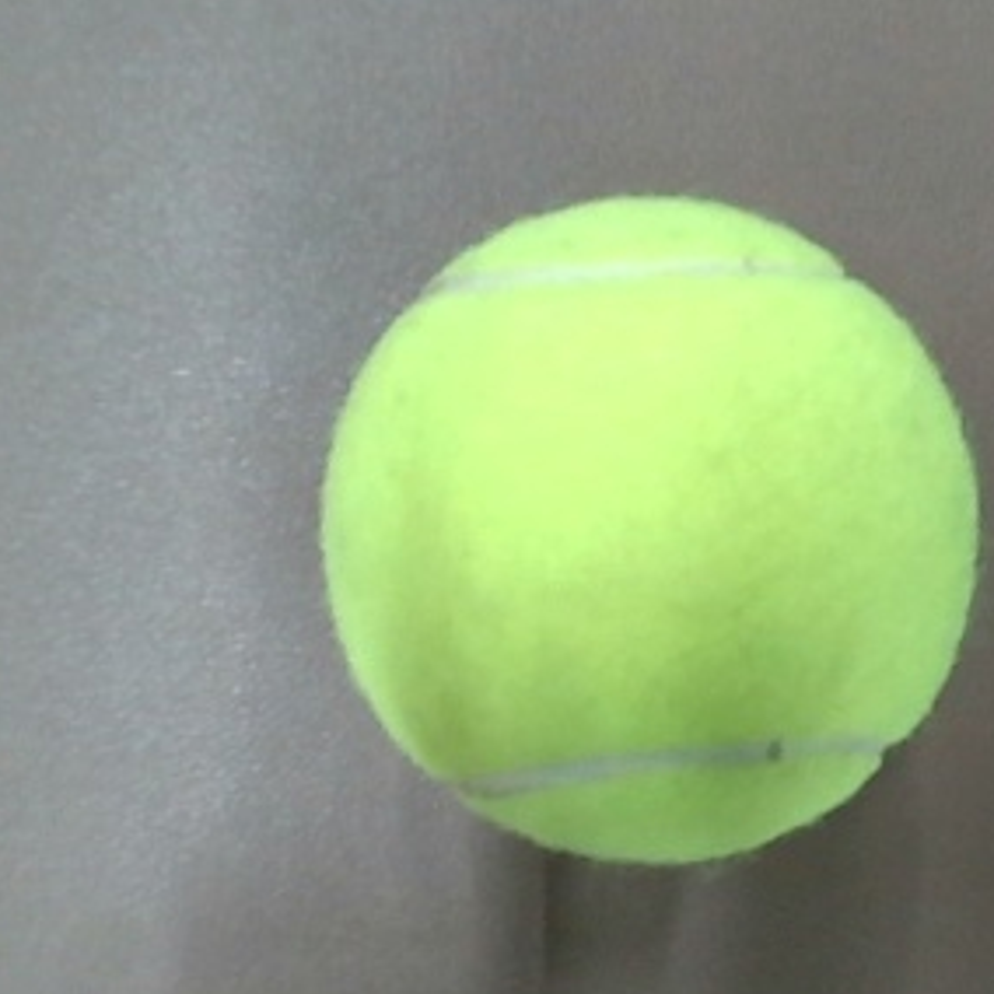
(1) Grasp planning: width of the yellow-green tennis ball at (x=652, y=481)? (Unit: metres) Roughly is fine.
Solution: roughly 0.06m
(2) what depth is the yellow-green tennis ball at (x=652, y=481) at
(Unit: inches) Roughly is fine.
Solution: Roughly 4in.
